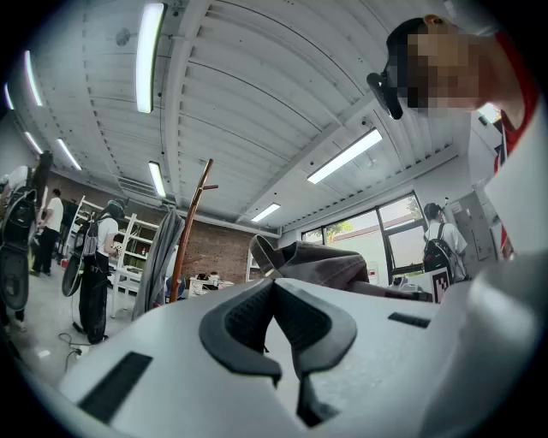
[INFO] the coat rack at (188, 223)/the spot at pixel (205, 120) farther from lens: the spot at pixel (205, 120)
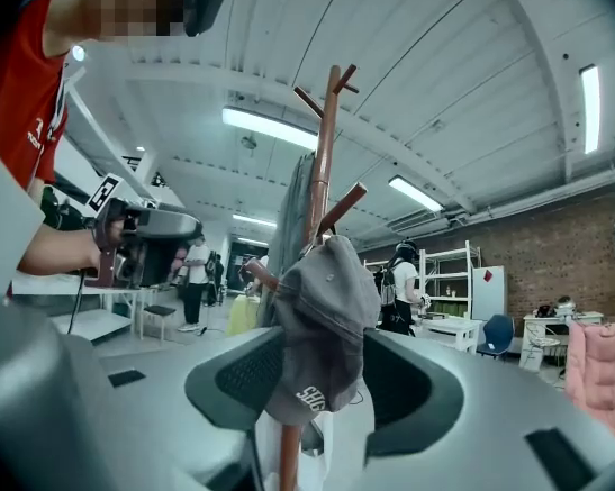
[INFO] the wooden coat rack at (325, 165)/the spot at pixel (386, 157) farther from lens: the spot at pixel (386, 157)
